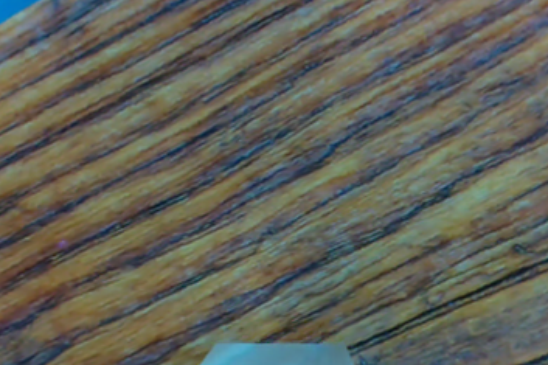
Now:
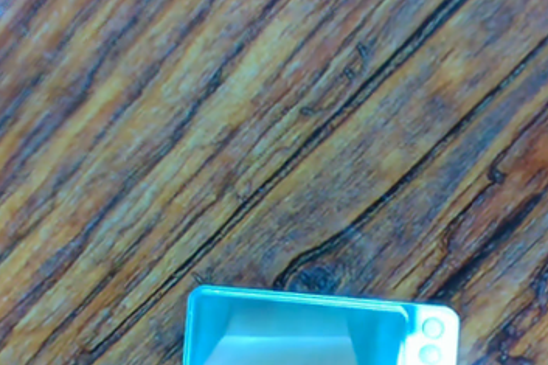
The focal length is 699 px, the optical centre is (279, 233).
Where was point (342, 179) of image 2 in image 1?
[529, 321]
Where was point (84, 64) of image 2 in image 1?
[330, 135]
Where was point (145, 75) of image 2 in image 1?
[382, 164]
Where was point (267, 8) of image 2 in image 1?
[517, 145]
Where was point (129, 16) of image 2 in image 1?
[388, 108]
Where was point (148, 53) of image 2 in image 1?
[392, 146]
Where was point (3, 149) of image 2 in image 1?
[229, 186]
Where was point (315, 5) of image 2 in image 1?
out of view
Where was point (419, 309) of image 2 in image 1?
out of view
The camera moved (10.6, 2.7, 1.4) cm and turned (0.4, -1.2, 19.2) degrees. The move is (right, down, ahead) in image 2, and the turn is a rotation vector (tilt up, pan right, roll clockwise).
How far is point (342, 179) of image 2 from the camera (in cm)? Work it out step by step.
In image 1: (529, 321)
Lens distortion: small
Corrected for the turn = (529, 321) rotated by (-0.4, 1.2, -19.2) degrees = (562, 236)
Parallax in x = 562 − 342 = 220 px
Pixels from centre = 562 − 279 = 283 px
Depth = (focal length × move right − pixels from centre × move ahead) ÷ parallax = (699 × 10.6 − 283 × 1.4) ÷ 220 = (7409.4 − 396.2) ÷ 220 = 7013.2 ÷ 220 = 31.9 cm
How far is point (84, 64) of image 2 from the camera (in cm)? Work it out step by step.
In image 1: (330, 135)
Lens distortion: small
Corrected for the turn = (330, 135) rotated by (-0.4, 1.2, -19.2) degrees = (310, 126)
Parallax in x = 310 − 84 = 226 px
Pixels from centre = 310 − 279 = 31 px
Depth = (focal length × move right − pixels from centre × move ahead) ÷ parallax = (699 × 10.6 − 31 × 1.4) ÷ 226 = (7409.4 − 43.4) ÷ 226 = 7366 ÷ 226 = 32.6 cm
